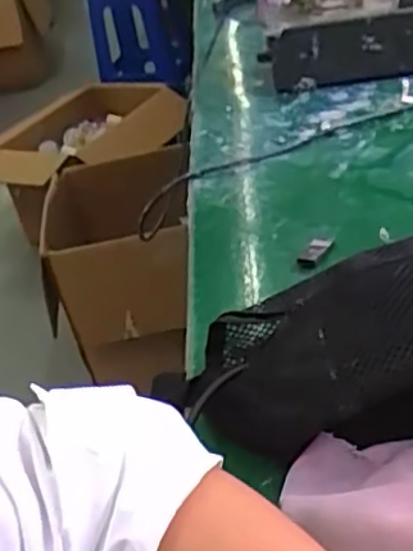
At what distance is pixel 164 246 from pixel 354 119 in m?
0.671

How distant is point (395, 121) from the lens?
778 mm

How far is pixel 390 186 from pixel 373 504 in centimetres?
40.2

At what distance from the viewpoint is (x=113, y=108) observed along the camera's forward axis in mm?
2775

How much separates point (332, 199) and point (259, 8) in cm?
62.1

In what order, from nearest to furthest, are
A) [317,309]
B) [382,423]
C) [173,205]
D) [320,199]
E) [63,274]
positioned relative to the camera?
[382,423] → [317,309] → [320,199] → [173,205] → [63,274]

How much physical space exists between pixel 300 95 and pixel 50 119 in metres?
2.045

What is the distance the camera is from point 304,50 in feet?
2.905

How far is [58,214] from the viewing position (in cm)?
186.7

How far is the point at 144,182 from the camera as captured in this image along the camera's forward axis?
1750 millimetres

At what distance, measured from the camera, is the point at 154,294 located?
1.448 m

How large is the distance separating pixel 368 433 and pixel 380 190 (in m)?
0.345

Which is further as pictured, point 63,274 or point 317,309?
point 63,274

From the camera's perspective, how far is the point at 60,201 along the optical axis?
1.873 metres

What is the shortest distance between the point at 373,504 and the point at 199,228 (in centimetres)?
36.9

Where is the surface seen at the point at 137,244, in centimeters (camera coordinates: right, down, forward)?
(-12.6, -5.4, 145.5)

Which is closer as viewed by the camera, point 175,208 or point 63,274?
point 175,208

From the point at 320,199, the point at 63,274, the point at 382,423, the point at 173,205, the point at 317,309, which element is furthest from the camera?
the point at 63,274

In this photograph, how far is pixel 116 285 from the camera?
1473 mm

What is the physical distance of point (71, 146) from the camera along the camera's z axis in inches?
105.25

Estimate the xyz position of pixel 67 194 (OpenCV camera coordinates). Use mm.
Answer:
(-325, -182, 1870)

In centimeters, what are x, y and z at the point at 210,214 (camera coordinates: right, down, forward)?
(0.5, -5.1, 67.6)
